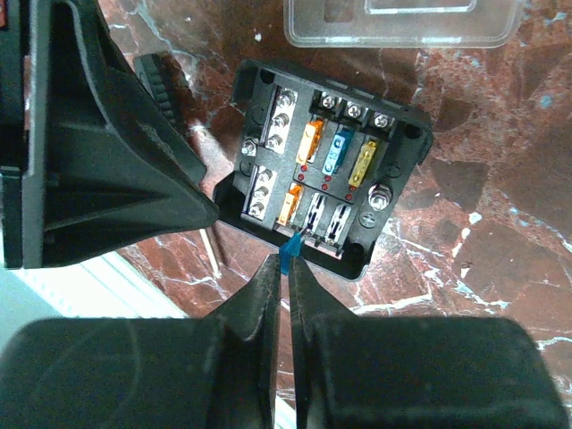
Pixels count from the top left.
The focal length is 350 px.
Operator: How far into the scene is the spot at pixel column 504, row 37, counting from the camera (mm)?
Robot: Looking through the camera, the spot at pixel column 504, row 37 is about 123 millimetres away.
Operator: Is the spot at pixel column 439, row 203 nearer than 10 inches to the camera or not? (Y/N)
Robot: Y
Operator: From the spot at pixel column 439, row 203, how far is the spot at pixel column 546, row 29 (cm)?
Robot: The distance of the spot at pixel column 439, row 203 from the spot at pixel column 546, row 29 is about 8.2 centimetres.
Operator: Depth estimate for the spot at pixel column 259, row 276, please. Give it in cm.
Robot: Along the camera's viewing axis, the spot at pixel column 259, row 276 is 11.1 centimetres out.
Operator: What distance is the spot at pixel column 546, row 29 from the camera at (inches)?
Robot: The distance from the camera to the spot at pixel column 546, row 29 is 5.3 inches.
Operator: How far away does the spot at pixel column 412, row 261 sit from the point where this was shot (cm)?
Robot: From where the picture was taken, the spot at pixel column 412, row 261 is about 19.6 centimetres away.
